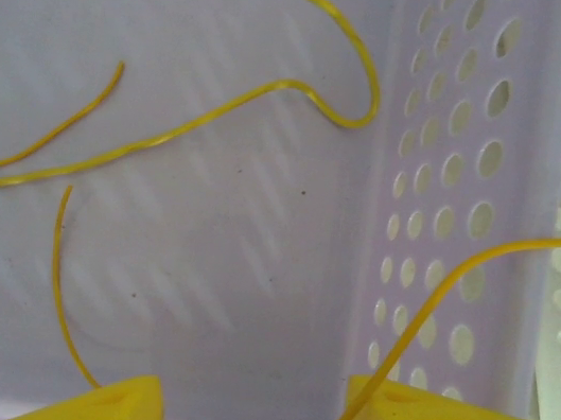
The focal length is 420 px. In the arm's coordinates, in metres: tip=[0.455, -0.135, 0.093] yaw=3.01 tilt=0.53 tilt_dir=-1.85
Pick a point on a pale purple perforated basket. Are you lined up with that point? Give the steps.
Pale purple perforated basket: pixel (448, 196)
Going straight down, the gripper lands at: (237, 344)
Error right in the picture ≈ 0.053 m
Error up in the picture ≈ 0.047 m
Picture right, in the arm's axes = (cos(yaw), sin(yaw)) = (cos(3.01), sin(3.01)) = (-0.991, 0.131)
Picture up, in the arm's axes = (-sin(yaw), cos(yaw)) = (-0.131, -0.991)
Move = error right · picture right + error up · picture up = 0.053 · (-0.991, 0.131) + 0.047 · (-0.131, -0.991) = (-0.059, -0.040) m
Target = tip + move = (0.455, -0.135) + (-0.059, -0.040) = (0.396, -0.175) m
Length of the move = √((-0.059)² + (-0.040)²) = 0.071 m
Lined up (within 0.02 m)? 0.071 ≥ 0.02, so no
